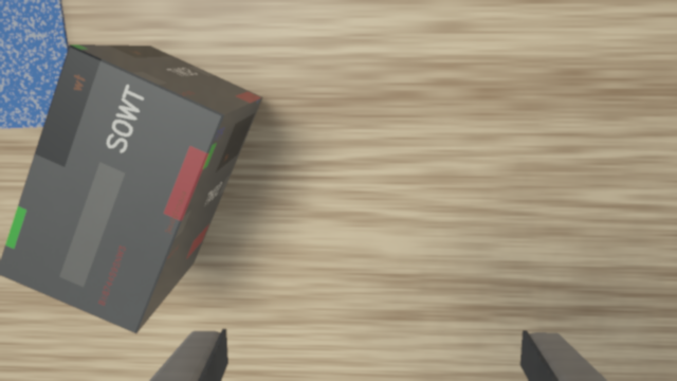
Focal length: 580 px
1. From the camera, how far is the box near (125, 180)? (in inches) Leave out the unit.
9
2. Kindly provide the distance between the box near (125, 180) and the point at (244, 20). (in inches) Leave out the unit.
4
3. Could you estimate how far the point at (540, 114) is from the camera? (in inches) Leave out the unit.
12
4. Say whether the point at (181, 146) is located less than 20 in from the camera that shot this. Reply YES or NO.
YES
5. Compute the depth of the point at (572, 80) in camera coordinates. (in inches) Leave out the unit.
12
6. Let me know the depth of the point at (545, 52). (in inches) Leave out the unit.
11
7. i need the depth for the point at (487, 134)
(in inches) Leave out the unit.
12
